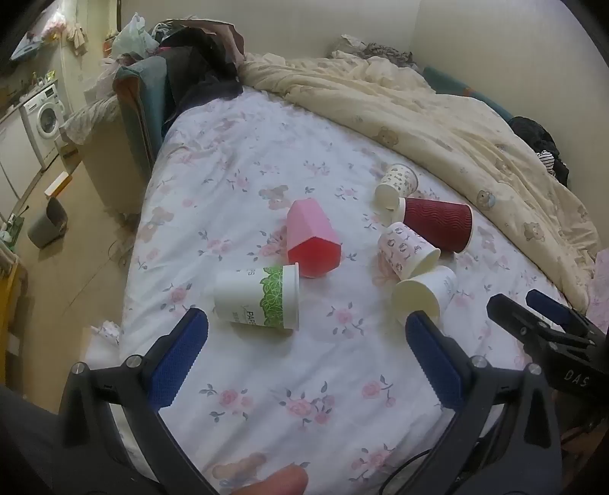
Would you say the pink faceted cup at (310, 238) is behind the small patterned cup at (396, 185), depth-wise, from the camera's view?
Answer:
No
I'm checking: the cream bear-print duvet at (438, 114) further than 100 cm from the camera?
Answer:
No
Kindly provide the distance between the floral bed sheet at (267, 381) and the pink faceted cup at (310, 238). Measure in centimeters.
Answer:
15.7
